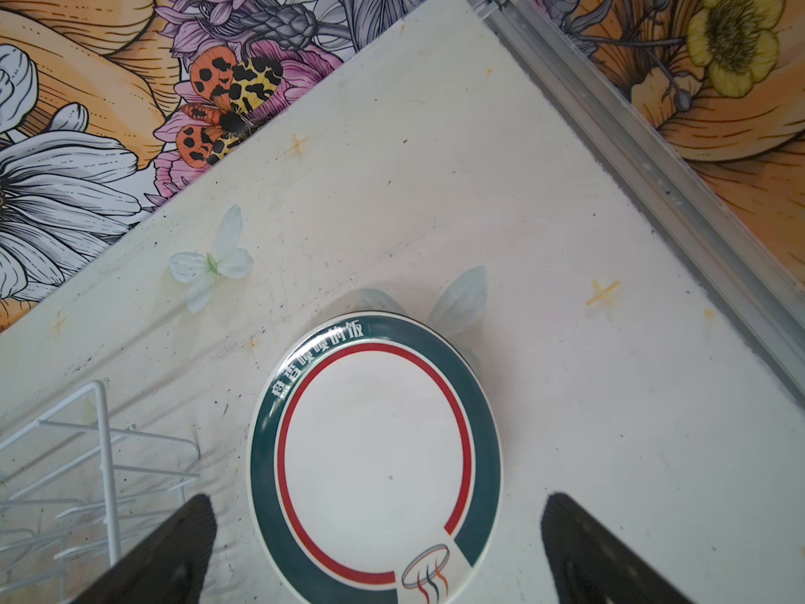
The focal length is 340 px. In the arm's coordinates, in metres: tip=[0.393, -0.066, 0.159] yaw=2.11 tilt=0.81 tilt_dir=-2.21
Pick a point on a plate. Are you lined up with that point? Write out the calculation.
Plate: pixel (376, 458)
Spot straight below the gripper: (451, 461)
Gap right in the image ≈ -0.051 m
Gap up in the image ≈ 0.000 m
Image right, in the arm's axes = (cos(yaw), sin(yaw)) = (cos(2.11), sin(2.11)) = (-0.513, 0.858)
Image up, in the arm's axes = (-sin(yaw), cos(yaw)) = (-0.858, -0.513)
Move = gap right × image right + gap up × image up = -0.051 × (-0.513, 0.858) + 0.000 × (-0.858, -0.513) = (0.026, -0.044) m
New position = tip + move = (0.393, -0.066) + (0.026, -0.044) = (0.419, -0.110) m
Distance to move = √(0.026² + (-0.044)²) = 0.051 m
Lined up (within 0.02 m)? 0.051 ≥ 0.02, so no
